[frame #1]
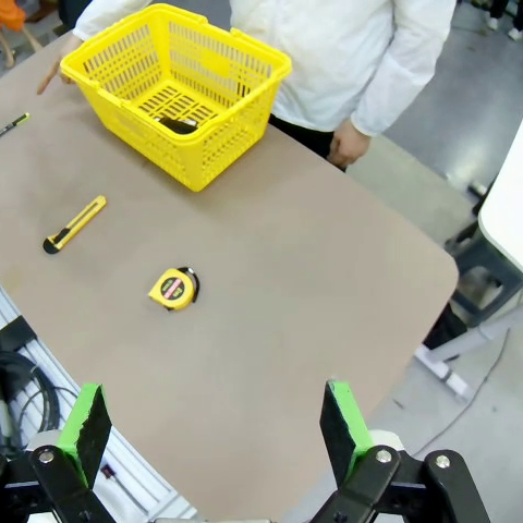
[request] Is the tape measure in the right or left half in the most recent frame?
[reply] left
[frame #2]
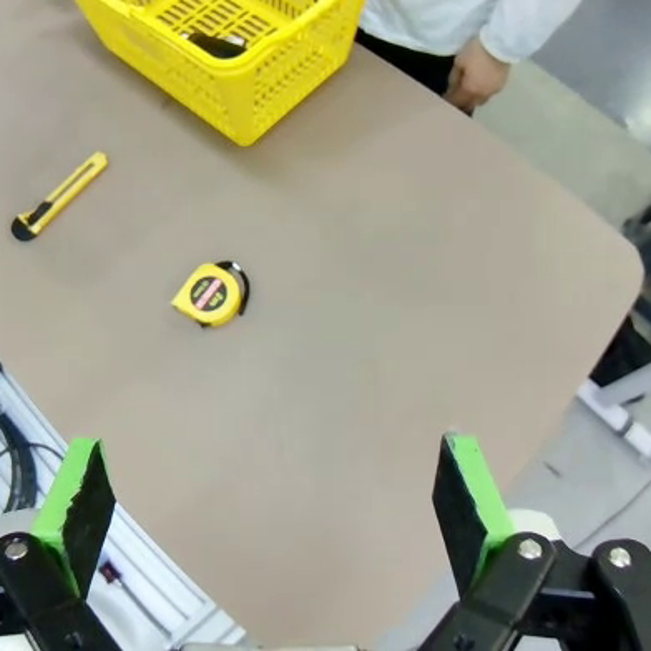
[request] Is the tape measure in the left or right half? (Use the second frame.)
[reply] left
